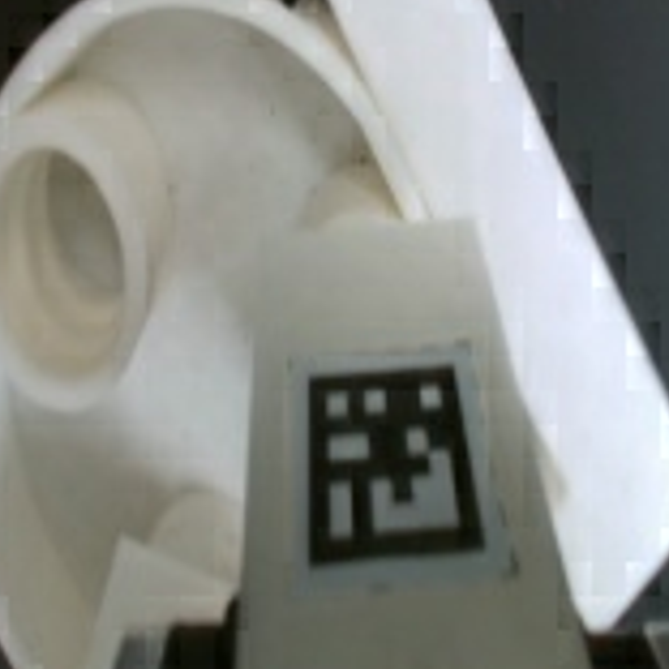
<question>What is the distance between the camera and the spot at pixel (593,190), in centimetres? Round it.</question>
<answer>Approximately 15 cm.</answer>
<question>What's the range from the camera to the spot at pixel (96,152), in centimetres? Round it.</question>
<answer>Approximately 13 cm.</answer>
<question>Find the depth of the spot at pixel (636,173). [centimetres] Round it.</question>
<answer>Approximately 15 cm.</answer>
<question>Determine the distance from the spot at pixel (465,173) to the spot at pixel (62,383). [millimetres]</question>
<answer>Approximately 84 mm.</answer>
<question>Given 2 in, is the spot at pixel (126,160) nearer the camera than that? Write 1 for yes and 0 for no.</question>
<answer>0</answer>
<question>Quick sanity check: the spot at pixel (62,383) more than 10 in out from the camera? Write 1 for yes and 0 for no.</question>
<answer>0</answer>
